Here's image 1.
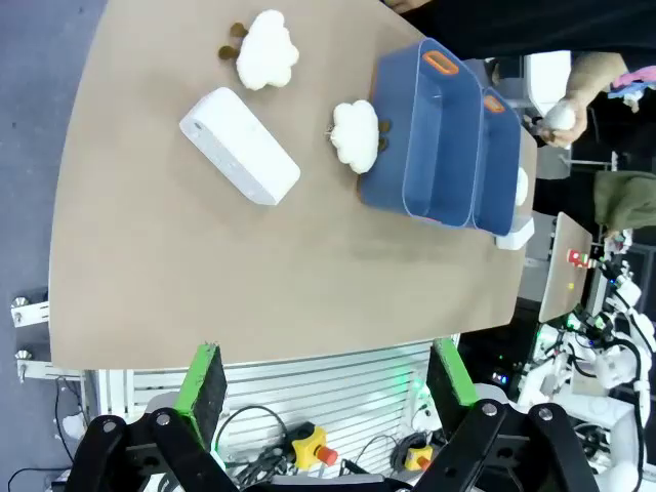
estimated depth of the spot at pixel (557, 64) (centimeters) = 120.9
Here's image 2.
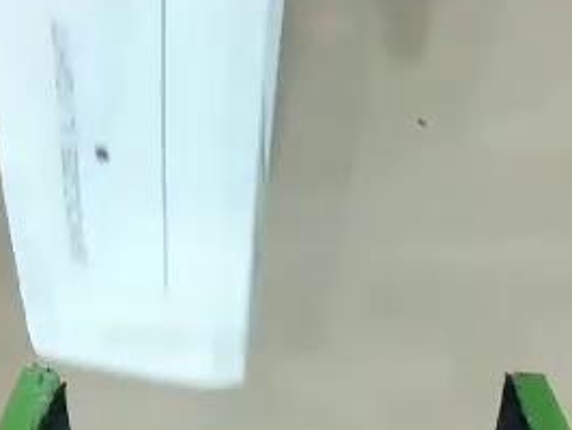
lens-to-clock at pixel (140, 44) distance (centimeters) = 11.1
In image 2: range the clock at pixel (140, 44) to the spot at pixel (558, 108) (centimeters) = 13.0
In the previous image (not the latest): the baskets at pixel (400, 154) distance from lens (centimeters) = 49.1
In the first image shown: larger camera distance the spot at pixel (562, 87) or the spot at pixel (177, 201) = spot at pixel (562, 87)
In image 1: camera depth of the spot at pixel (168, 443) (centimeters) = 8.2
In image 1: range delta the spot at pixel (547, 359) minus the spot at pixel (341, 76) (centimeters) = 140.3
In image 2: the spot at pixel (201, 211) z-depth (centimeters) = 13.1
